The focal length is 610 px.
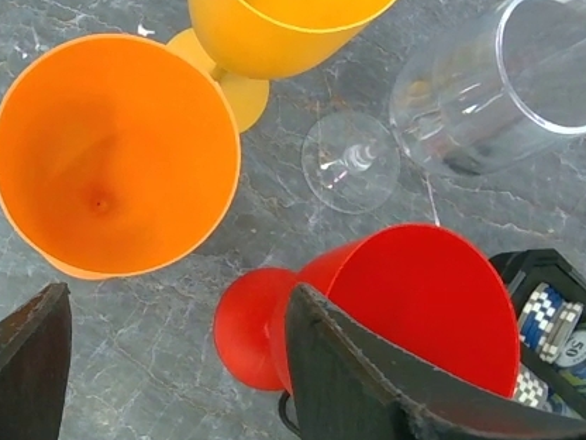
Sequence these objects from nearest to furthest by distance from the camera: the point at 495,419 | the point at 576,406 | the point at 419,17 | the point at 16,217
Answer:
the point at 495,419 < the point at 16,217 < the point at 576,406 < the point at 419,17

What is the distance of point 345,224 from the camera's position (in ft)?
1.331

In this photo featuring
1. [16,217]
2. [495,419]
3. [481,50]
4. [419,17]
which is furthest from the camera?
[419,17]

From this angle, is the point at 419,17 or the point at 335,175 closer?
the point at 335,175

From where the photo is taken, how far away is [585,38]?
263 mm

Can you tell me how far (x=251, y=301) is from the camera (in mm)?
359

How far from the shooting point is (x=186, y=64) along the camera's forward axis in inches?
8.22

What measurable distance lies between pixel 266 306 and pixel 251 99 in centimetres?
13.3

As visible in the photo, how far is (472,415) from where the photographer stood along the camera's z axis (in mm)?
75

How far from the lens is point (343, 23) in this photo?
0.291 m

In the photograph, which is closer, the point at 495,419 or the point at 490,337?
the point at 495,419

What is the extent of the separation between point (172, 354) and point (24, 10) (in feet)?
0.744

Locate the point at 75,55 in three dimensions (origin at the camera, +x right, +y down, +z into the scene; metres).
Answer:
(-0.074, -0.056, 0.199)

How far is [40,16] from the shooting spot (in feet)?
1.152

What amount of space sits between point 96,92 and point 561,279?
29.8 centimetres

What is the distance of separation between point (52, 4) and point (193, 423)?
26.8cm

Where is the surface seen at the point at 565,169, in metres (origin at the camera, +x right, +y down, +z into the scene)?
(0.190, -0.036, 0.474)

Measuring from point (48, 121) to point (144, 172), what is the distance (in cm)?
6.4

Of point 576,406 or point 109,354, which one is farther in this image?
point 576,406

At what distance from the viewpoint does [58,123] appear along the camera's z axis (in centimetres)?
22.8

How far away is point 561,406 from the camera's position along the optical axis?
1.205 ft

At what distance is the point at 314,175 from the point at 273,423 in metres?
0.157

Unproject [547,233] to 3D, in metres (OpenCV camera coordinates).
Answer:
(0.173, 0.009, 0.460)
